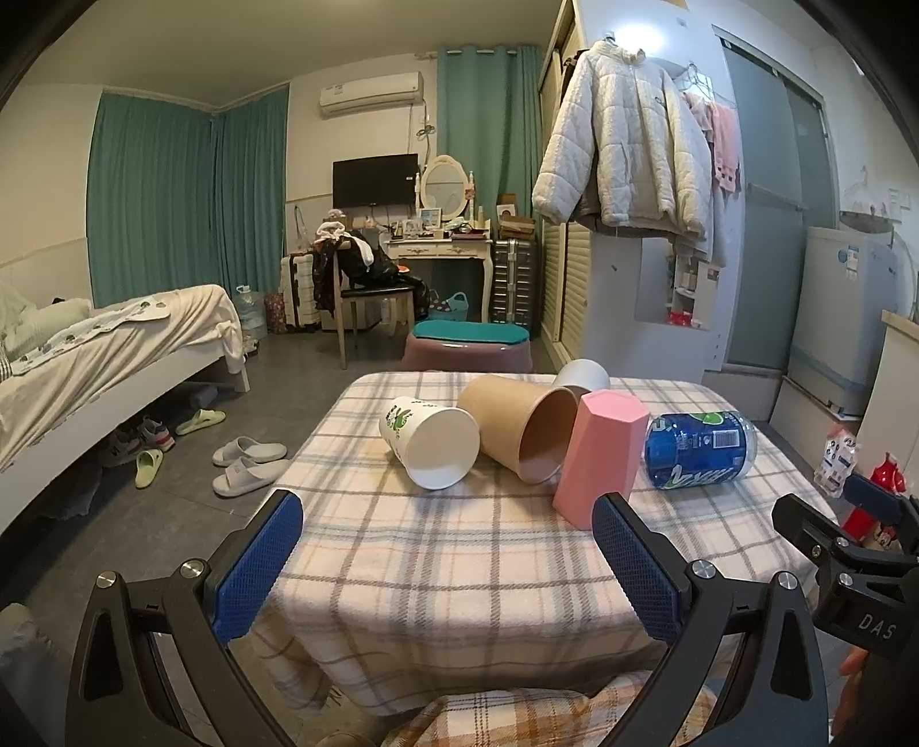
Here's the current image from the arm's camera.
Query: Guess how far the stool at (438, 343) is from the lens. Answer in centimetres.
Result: 86.6
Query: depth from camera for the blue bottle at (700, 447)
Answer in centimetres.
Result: 24.8
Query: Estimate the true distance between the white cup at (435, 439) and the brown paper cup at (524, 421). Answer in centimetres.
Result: 7.5
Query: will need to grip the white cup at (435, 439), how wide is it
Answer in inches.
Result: 2.7
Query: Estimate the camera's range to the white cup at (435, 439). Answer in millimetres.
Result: 290
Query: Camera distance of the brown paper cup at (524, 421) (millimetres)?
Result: 266
